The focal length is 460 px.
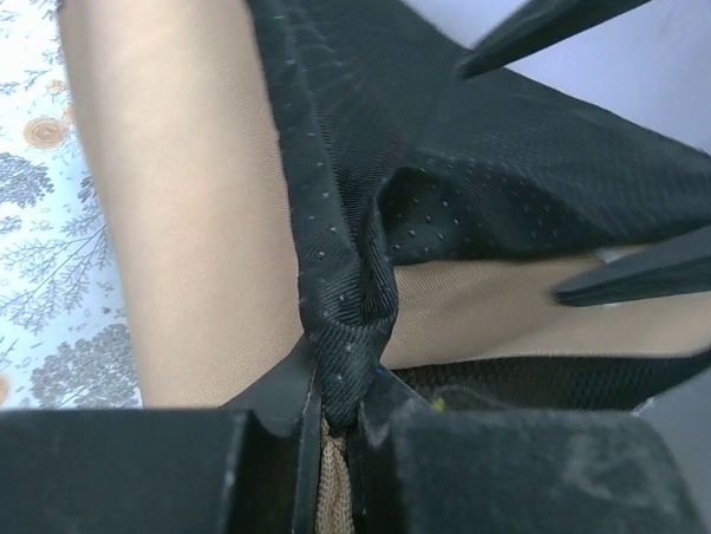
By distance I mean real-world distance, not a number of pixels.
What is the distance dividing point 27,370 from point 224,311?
31.2 centimetres

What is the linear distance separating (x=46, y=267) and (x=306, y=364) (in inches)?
15.83

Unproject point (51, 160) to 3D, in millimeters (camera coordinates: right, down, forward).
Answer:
(-296, -104, 439)

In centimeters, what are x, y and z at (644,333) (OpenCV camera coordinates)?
(13.2, 3.0, 21.3)

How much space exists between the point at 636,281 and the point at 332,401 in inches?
3.19

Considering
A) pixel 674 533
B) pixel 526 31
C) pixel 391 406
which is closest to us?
pixel 674 533

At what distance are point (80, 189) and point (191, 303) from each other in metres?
0.35

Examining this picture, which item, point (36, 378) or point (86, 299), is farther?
point (86, 299)

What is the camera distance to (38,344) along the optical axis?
37.9 centimetres

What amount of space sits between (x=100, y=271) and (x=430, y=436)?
44.9cm

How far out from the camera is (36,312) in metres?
0.39

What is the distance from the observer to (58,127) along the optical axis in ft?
1.48

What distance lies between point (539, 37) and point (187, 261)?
5.40 inches

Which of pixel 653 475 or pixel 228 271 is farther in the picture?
pixel 228 271

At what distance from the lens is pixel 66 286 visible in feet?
1.32

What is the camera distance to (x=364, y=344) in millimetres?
99

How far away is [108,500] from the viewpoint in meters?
0.03

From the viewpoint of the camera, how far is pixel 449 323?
0.17m

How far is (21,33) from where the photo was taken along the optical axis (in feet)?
1.56

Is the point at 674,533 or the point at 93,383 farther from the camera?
the point at 93,383

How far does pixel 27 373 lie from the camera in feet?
1.21

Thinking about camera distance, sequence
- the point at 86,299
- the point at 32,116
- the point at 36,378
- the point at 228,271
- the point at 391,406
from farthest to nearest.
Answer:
the point at 32,116
the point at 86,299
the point at 36,378
the point at 228,271
the point at 391,406

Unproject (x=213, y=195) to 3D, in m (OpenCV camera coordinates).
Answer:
(-0.057, -0.029, 0.185)
